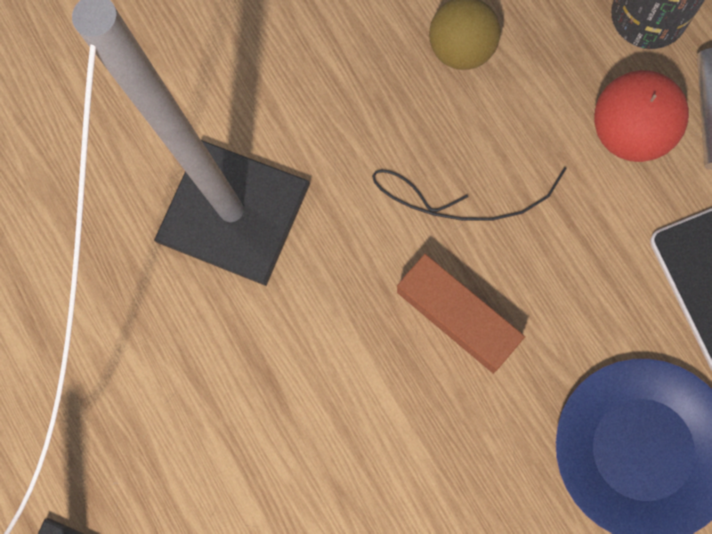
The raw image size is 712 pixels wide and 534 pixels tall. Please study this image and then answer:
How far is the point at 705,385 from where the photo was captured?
31.82 inches

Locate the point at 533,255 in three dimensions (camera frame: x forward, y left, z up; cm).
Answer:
(85.5, -16.4, 1.0)

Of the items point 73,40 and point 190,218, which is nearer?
point 190,218

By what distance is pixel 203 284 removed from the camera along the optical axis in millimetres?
866

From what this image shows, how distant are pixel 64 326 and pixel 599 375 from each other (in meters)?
0.492

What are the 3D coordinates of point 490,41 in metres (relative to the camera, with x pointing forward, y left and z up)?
(0.844, -0.123, 0.206)

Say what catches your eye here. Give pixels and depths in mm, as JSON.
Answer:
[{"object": "ball", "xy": [465, 34], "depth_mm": 835}, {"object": "plate", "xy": [639, 449], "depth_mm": 811}]

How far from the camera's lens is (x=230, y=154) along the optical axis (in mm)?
874

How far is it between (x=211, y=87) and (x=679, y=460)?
0.556 meters

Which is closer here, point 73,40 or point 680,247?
point 680,247

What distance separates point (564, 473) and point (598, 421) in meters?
0.056

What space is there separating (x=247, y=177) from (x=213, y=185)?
11.9 cm

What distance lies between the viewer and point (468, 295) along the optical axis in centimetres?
80.9

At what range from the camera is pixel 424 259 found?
2.681ft

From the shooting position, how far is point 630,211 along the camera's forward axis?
0.858 meters

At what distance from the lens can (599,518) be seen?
0.791 metres

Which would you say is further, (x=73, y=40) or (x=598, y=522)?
(x=73, y=40)

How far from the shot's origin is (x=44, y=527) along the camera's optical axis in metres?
0.814
